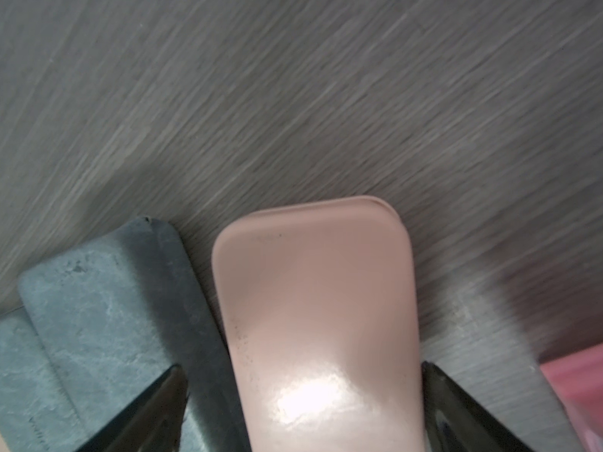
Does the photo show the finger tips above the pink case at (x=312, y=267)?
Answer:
Nope.
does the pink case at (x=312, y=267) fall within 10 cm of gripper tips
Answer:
Yep.
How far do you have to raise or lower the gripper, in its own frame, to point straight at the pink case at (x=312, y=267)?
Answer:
Up: 4.1 cm.
